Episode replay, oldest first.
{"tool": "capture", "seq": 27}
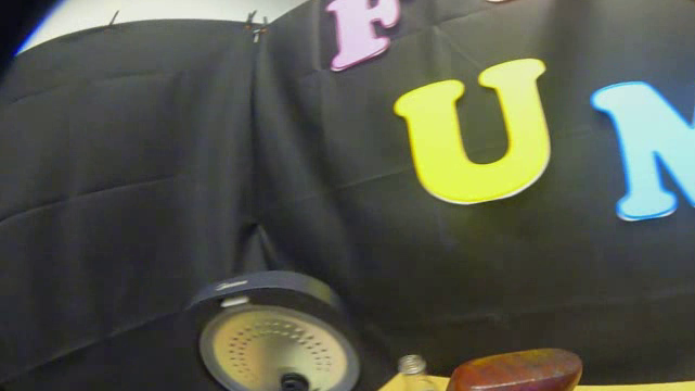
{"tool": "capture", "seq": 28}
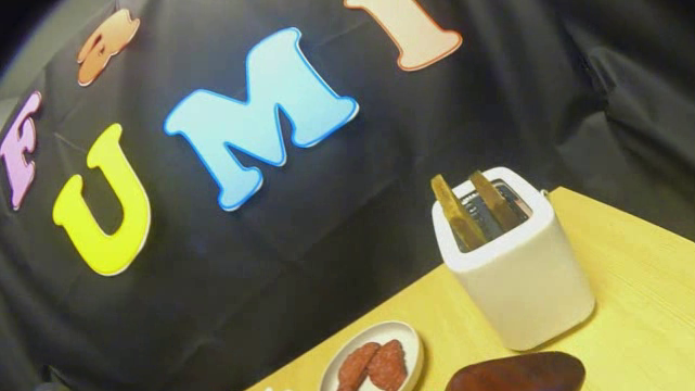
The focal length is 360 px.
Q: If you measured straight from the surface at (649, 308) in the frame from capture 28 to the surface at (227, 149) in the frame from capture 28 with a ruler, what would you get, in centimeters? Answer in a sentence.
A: The real-world distance between the surface at (649, 308) in the frame from capture 28 and the surface at (227, 149) in the frame from capture 28 is approximately 79.5 centimetres.
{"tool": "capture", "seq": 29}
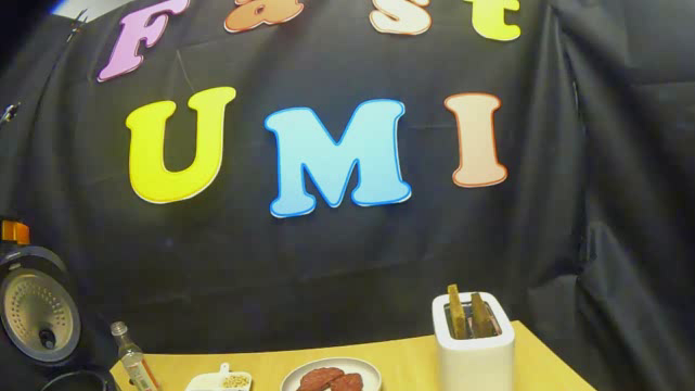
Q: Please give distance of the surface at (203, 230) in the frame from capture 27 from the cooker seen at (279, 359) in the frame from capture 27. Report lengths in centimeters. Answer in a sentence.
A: The direct distance between the surface at (203, 230) in the frame from capture 27 and the cooker seen at (279, 359) in the frame from capture 27 works out to 67.2 centimetres.
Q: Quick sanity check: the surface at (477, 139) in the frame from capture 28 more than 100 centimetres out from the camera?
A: Nope.
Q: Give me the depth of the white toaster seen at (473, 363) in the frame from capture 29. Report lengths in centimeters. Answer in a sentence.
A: The white toaster seen at (473, 363) in the frame from capture 29 has a depth from the camera of 42.6 centimetres.
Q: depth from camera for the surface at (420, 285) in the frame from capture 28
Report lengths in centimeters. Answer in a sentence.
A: The distance between the lens and the surface at (420, 285) in the frame from capture 28 is 60.7 centimetres.
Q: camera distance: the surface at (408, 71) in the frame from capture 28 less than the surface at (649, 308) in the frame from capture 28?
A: Nope.
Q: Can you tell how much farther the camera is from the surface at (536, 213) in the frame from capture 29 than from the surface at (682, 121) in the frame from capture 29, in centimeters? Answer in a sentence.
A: Depth-wise, the surface at (536, 213) in the frame from capture 29 exceeds the surface at (682, 121) in the frame from capture 29 by 37.1 centimetres.
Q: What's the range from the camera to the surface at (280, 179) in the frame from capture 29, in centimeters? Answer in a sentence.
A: The surface at (280, 179) in the frame from capture 29 has a depth from the camera of 89.2 centimetres.
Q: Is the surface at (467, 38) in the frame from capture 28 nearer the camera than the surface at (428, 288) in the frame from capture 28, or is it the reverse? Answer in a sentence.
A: In the depth comparison of the surface at (467, 38) in the frame from capture 28 and the surface at (428, 288) in the frame from capture 28, the closer one is the surface at (428, 288) in the frame from capture 28.
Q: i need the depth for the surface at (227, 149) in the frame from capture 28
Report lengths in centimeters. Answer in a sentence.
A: Along the camera's viewing axis, the surface at (227, 149) in the frame from capture 28 is 73.4 centimetres out.
